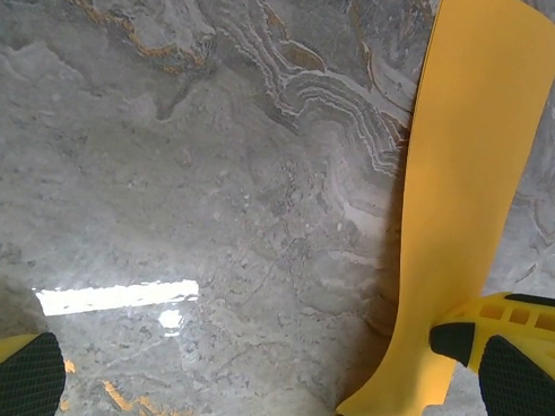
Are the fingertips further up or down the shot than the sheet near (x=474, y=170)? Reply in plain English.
In the shot, the fingertips appear further down.
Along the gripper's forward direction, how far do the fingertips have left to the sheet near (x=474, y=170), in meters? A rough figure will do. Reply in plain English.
I'd say 0.11 metres.
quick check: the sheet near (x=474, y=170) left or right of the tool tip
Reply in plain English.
Right, I think.
